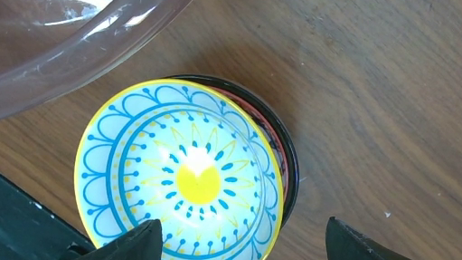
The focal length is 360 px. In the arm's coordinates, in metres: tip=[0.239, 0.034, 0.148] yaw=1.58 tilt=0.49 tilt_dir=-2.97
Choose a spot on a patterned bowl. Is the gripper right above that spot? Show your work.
Patterned bowl: at (171, 153)
Spot straight below the gripper: (253, 168)
Gap right in the picture ≈ -0.056 m
Gap up in the picture ≈ 0.002 m
Picture right, in the arm's axes = (cos(yaw), sin(yaw)) = (cos(1.58), sin(1.58)) = (-0.009, 1.000)
Picture up, in the arm's axes = (-sin(yaw), cos(yaw)) = (-1.000, -0.009)
Move = gap right × picture right + gap up × picture up = -0.056 × (-0.009, 1.000) + 0.002 × (-1.000, -0.009) = (-0.001, -0.056) m
Goal = tip + move = (0.239, 0.034) + (-0.001, -0.056) = (0.238, -0.022) m
Distance to move = √((-0.001)² + (-0.056)²) = 0.056 m
Lined up (within 0.02 m)? 0.056 ≥ 0.02, so no
